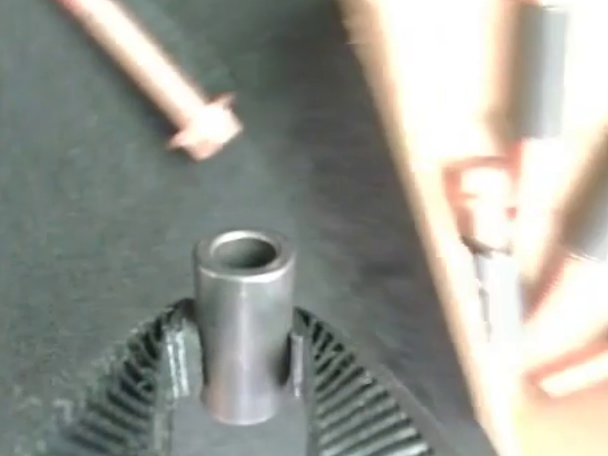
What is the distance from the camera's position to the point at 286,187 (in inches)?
7.10

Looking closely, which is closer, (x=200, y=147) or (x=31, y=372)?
(x=200, y=147)

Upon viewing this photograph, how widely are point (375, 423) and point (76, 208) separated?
11.7cm

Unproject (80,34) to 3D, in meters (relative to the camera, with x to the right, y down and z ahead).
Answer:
(-0.061, -0.053, 0.162)

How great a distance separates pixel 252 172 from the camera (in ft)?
0.58

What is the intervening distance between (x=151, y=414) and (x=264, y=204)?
93mm

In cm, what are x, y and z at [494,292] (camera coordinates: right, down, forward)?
(5.5, 1.9, 18.0)

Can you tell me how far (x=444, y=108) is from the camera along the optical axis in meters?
0.17

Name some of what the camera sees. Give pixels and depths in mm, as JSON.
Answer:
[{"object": "dark steel tubular sleeve", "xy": [242, 318], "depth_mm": 118}]

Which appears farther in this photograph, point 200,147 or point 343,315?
point 343,315

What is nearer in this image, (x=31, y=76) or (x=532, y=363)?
(x=31, y=76)

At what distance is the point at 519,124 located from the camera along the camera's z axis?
0.560 ft

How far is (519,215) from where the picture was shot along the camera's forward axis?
0.18m

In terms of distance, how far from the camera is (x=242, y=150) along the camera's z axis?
0.18 m

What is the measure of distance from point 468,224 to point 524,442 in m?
0.07

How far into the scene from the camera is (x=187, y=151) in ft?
0.57

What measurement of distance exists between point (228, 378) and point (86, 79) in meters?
0.10

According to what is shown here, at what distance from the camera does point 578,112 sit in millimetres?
171
